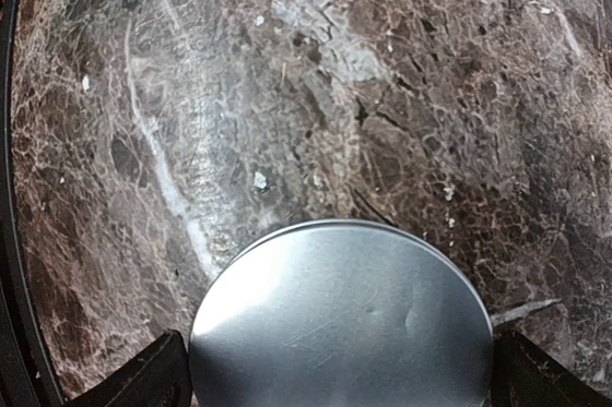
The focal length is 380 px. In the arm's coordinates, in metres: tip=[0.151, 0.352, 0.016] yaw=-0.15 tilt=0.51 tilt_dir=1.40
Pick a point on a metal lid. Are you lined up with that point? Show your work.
Metal lid: at (341, 323)
Going straight down, the gripper lands at: (340, 356)
Gap right in the picture ≈ 0.000 m
Gap up in the picture ≈ 0.012 m
Picture right, in the arm's axes = (cos(yaw), sin(yaw)) = (cos(-0.15), sin(-0.15)) = (0.989, -0.149)
Picture up, in the arm's axes = (-sin(yaw), cos(yaw)) = (0.149, 0.989)
Move = gap right × picture right + gap up × picture up = 0.000 × (0.989, -0.149) + 0.012 × (0.149, 0.989) = (0.002, 0.012) m
New position = tip + move = (0.151, 0.352) + (0.002, 0.012) = (0.153, 0.364) m
Length of the move = √(0.002² + 0.012²) = 0.012 m
Lined up (within 0.02 m)? 0.012 < 0.02, so yes
